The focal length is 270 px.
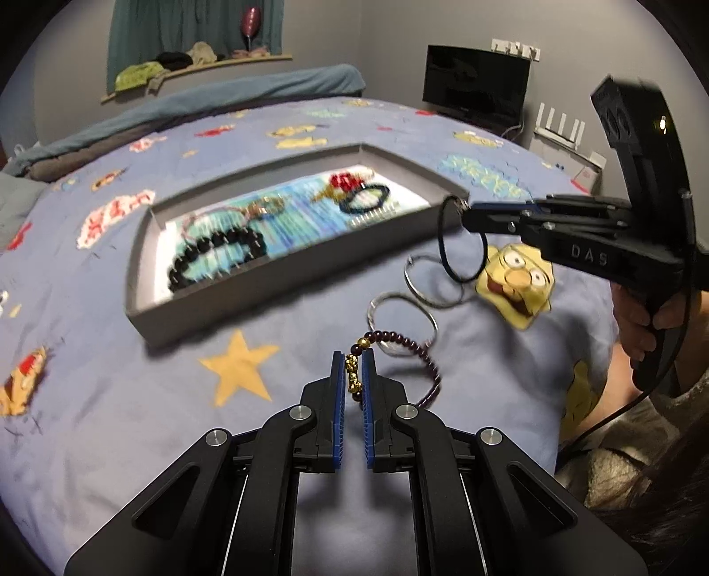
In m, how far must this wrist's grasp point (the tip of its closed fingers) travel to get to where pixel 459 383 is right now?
0.076

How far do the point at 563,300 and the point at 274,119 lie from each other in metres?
0.831

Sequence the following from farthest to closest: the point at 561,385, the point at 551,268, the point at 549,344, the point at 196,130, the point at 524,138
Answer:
the point at 524,138 → the point at 196,130 → the point at 551,268 → the point at 549,344 → the point at 561,385

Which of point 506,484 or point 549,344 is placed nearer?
point 506,484

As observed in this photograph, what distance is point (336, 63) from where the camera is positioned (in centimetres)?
185.7

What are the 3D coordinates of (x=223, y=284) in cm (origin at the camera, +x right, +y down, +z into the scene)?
(-7.8, -0.5, 15.0)

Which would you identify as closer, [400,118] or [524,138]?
[400,118]

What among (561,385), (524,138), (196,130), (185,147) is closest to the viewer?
(561,385)

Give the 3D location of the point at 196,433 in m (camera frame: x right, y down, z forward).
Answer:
(-0.088, 0.078, 0.119)

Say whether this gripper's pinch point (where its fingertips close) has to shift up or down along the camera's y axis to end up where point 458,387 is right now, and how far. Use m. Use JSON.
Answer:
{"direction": "down", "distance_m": 0.025}

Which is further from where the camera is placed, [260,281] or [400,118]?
[400,118]

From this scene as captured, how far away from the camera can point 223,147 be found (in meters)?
0.474

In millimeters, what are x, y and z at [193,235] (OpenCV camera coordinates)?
(-165, -60, 242)

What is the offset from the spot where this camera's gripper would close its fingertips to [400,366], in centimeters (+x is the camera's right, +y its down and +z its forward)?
(2.9, 1.0, 3.1)

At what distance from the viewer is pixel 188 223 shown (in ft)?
0.849

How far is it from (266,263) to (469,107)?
168.4cm

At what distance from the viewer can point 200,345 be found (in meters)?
0.154

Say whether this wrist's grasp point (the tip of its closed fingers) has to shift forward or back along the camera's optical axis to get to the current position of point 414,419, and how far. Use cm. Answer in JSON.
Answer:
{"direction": "back", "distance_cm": 5.8}

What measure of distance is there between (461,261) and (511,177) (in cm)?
32.4

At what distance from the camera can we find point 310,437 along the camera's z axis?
0.230 feet

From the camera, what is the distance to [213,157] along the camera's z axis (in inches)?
16.76

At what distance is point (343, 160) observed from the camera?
34.0cm

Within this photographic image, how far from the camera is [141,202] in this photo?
1.016 feet

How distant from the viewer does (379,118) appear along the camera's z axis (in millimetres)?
674

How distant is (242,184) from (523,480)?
0.348 metres

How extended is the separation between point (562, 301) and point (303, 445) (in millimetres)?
266

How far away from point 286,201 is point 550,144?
4.483ft
